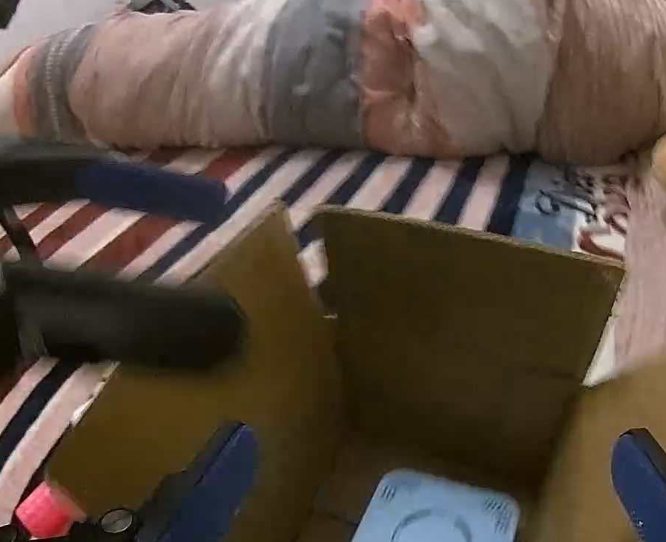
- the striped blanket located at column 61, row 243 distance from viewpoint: 57.7 cm
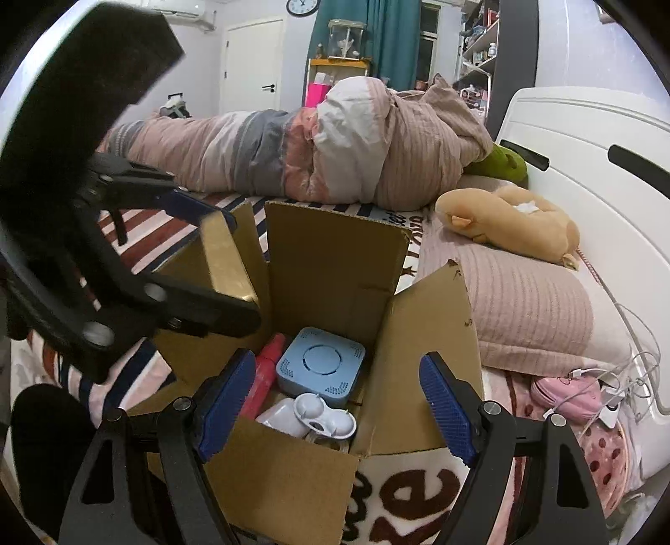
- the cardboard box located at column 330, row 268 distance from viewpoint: 24.1 cm
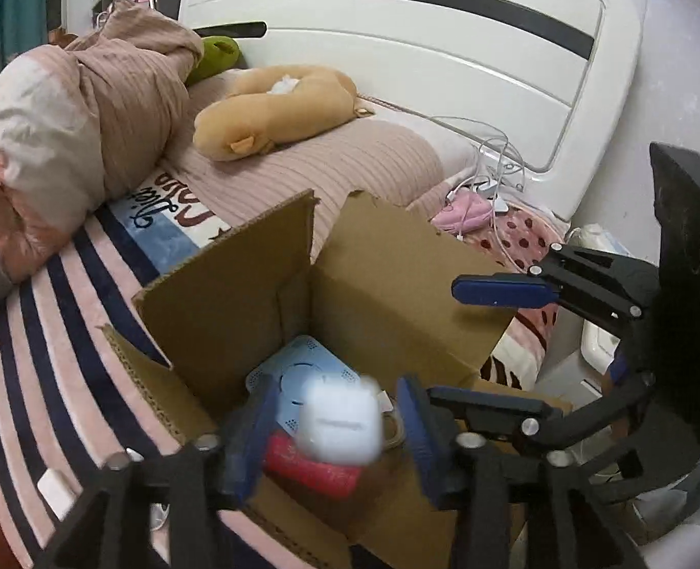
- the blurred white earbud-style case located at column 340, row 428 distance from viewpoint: 9.8 cm
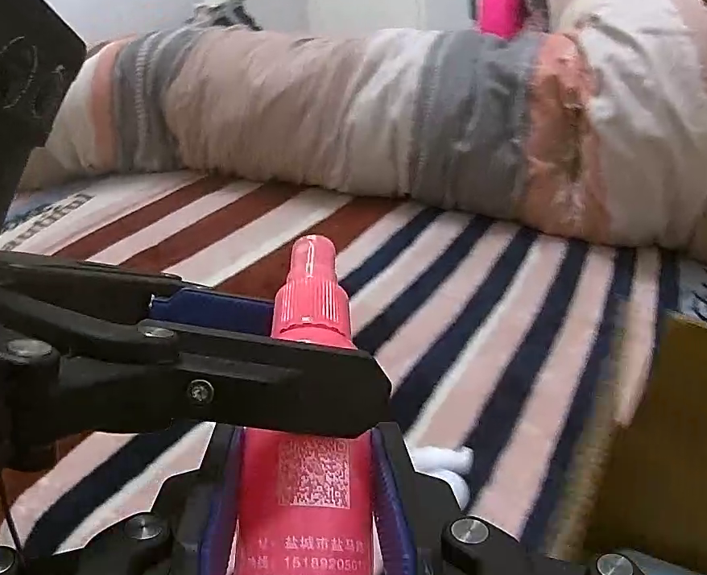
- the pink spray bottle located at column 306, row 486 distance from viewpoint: 9.5 cm
